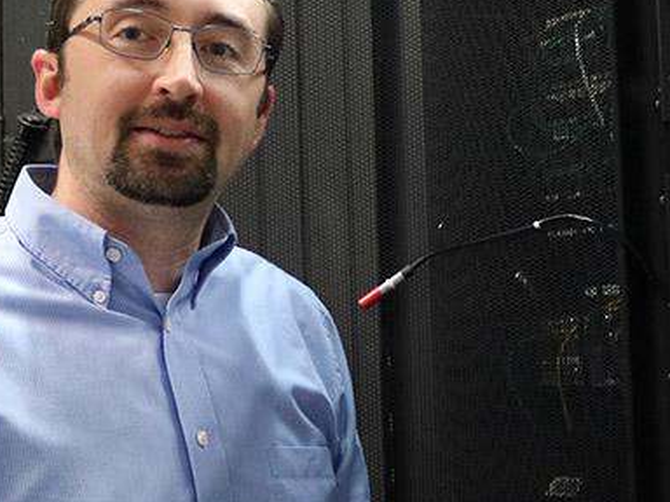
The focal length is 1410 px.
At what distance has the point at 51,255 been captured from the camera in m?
1.12

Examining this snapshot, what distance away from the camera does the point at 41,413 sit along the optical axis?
3.46ft

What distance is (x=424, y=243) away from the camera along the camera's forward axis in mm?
1793

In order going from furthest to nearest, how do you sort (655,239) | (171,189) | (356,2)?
(356,2) > (655,239) > (171,189)

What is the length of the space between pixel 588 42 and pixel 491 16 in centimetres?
15

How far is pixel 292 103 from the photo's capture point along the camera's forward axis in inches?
75.5

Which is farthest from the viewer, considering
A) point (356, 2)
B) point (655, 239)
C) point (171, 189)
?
point (356, 2)

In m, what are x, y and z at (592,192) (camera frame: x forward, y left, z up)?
(1.59, -0.29, 0.07)

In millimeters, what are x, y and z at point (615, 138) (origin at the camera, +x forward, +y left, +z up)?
(1562, -311, 127)

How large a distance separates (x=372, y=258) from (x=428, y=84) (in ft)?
0.77

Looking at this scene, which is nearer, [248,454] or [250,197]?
[248,454]

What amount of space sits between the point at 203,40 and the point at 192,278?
190mm

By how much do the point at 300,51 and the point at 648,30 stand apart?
0.51 meters

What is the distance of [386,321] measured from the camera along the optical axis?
1.82 metres

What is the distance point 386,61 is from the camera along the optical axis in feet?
6.06

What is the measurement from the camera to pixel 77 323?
3.64 ft

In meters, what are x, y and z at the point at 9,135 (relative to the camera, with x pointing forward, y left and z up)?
(2.36, 0.51, 0.18)

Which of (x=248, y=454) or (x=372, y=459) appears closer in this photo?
(x=248, y=454)

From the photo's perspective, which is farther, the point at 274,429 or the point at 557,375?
the point at 557,375

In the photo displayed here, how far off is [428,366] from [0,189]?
89 centimetres

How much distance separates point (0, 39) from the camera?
7.94 feet

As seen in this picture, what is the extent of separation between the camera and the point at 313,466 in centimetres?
120

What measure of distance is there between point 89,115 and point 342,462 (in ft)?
1.25
